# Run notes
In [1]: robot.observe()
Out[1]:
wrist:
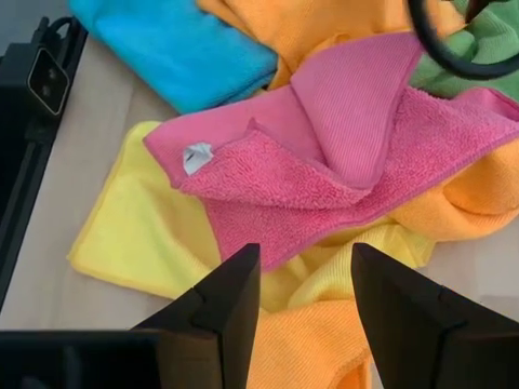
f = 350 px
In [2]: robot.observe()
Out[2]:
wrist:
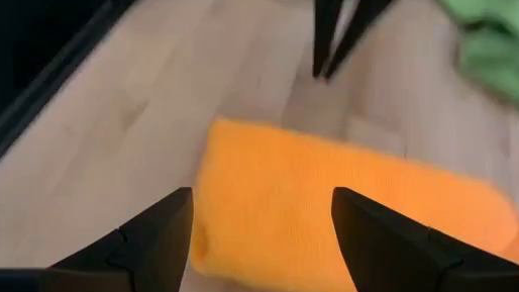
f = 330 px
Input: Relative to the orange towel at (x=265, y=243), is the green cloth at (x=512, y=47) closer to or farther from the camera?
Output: farther
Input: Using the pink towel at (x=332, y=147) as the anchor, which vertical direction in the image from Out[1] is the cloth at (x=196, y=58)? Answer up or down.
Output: up
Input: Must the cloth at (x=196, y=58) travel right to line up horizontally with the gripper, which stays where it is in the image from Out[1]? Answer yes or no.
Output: yes
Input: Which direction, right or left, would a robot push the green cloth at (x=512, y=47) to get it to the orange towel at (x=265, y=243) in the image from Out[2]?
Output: left
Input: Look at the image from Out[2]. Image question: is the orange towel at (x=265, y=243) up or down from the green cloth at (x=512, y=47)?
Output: down
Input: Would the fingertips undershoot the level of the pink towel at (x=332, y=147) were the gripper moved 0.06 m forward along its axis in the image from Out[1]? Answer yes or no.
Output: yes
